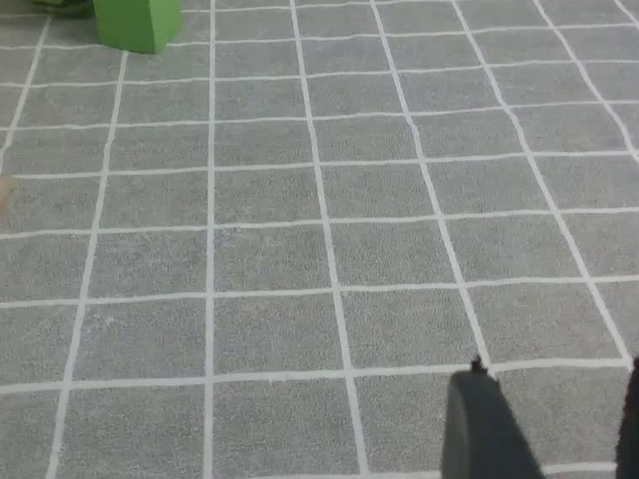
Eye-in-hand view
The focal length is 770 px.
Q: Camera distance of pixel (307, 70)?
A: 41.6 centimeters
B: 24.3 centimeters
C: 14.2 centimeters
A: A
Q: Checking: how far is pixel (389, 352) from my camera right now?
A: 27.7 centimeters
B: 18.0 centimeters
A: A
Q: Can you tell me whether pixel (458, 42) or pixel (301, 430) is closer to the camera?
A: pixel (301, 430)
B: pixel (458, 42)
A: A
